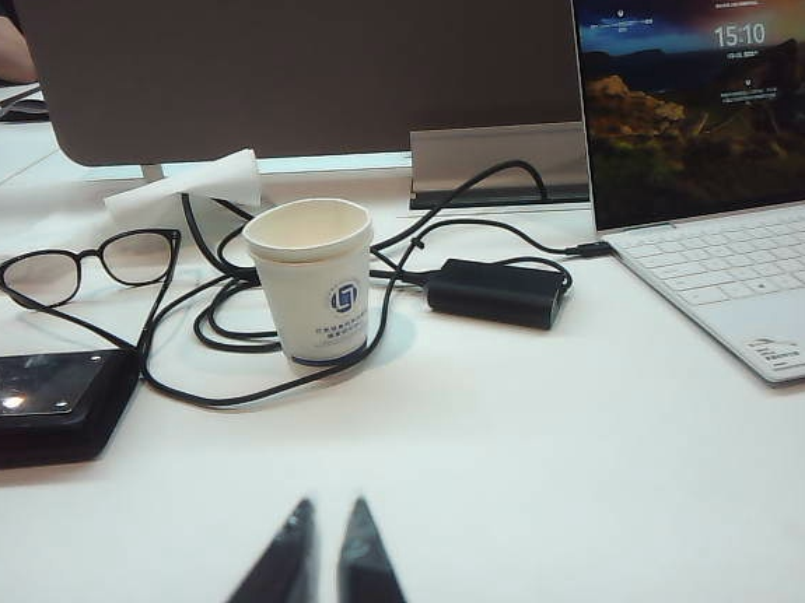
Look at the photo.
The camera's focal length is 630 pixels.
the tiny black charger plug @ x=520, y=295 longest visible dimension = 0.09 m.
